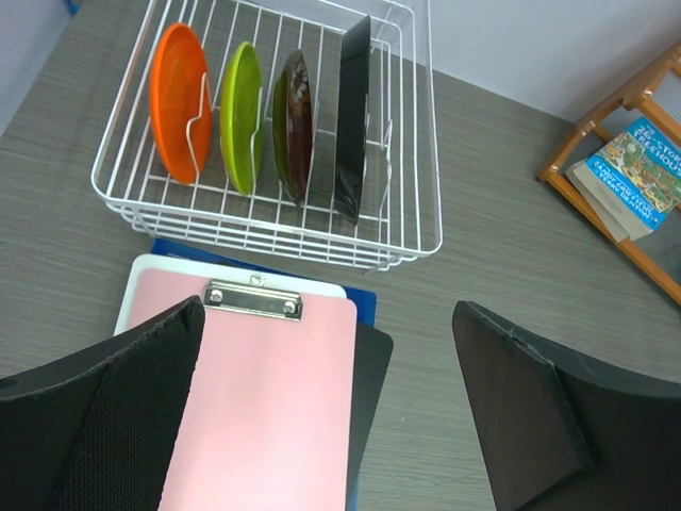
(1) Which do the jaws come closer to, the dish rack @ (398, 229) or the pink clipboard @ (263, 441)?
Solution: The pink clipboard
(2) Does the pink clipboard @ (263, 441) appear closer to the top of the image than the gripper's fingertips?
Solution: No
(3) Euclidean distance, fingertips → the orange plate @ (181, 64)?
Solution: 342 mm
